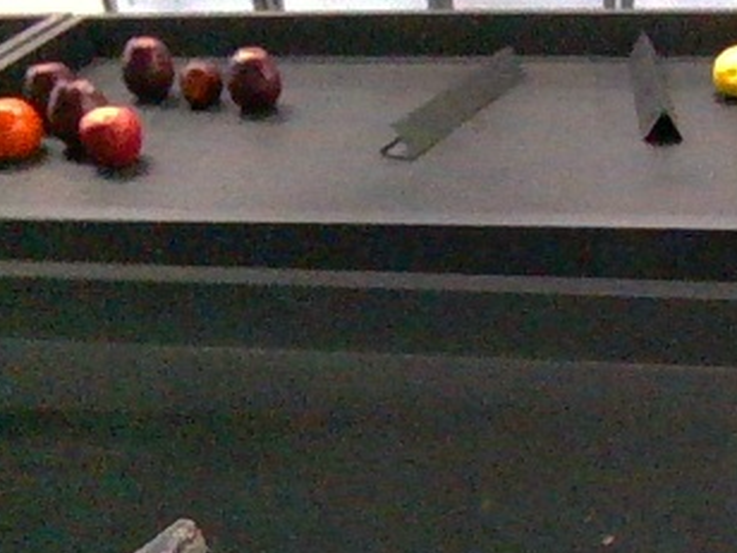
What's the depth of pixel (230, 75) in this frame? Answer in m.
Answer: 1.41m
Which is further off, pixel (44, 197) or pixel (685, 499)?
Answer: Pixel (44, 197)
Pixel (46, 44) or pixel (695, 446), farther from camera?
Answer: Pixel (46, 44)
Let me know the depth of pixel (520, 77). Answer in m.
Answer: 1.45m
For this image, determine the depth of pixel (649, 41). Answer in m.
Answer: 1.40m
